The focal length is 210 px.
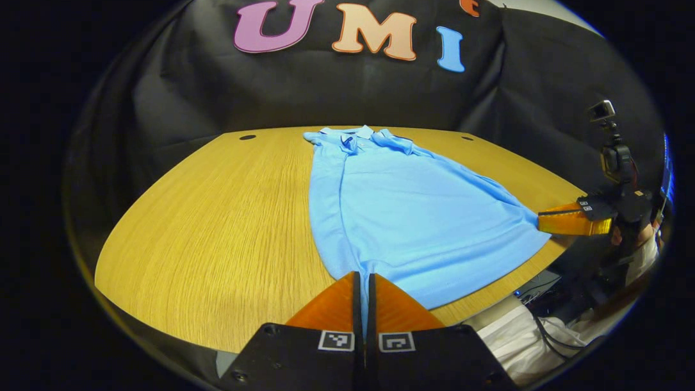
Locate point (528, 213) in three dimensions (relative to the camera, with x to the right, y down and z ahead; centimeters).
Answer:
(26.1, 3.0, 21.0)

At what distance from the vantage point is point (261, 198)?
10.35 inches

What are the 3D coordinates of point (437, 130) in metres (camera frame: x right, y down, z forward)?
(0.384, -0.324, 0.788)

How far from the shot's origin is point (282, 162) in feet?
1.245

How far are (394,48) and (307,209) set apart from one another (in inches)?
30.04

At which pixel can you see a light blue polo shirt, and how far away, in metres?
[406,209], 0.246 metres

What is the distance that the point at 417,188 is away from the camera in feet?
0.964

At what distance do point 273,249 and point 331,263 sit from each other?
60 millimetres

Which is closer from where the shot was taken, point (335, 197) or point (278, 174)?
point (335, 197)

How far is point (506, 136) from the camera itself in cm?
69.4

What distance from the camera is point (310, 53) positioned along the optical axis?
54.0 centimetres

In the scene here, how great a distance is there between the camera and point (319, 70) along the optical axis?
588 mm

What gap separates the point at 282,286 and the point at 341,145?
36.5cm

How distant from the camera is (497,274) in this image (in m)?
0.145

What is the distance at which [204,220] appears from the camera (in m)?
0.209

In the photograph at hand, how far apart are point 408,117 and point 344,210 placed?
2.304 ft

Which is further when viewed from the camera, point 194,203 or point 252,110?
point 252,110

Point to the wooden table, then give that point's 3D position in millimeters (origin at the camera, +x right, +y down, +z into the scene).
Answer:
(214, 216), at (-169, 29, 220)

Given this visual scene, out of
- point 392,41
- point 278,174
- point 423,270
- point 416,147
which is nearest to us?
point 423,270
